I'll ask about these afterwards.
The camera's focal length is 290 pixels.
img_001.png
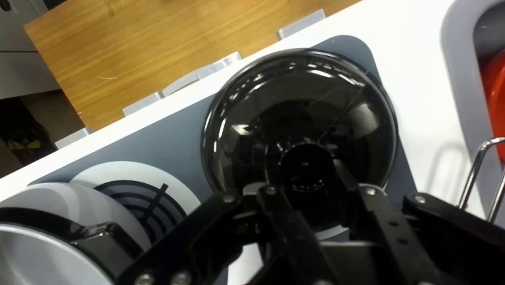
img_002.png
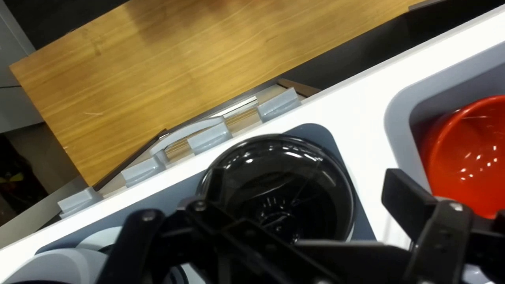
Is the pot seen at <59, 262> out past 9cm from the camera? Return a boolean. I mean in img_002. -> true
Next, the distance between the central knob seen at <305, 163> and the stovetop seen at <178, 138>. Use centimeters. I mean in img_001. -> Around 8.0cm, point to point.
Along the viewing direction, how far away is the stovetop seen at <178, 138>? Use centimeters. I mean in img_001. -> Close to 18.2cm.
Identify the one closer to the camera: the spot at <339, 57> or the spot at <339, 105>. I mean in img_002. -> Looks like the spot at <339, 105>.
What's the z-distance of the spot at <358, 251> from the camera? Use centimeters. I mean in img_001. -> Approximately 9.3cm.
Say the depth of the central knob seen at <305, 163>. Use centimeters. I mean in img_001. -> It's roughly 16.2cm from the lens.
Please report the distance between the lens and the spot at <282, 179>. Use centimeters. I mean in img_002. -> Somewhere near 20.2cm.
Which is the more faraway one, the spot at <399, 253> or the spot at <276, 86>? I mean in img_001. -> The spot at <276, 86> is the farther one.
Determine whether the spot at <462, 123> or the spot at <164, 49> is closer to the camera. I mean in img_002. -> Closer: the spot at <462, 123>
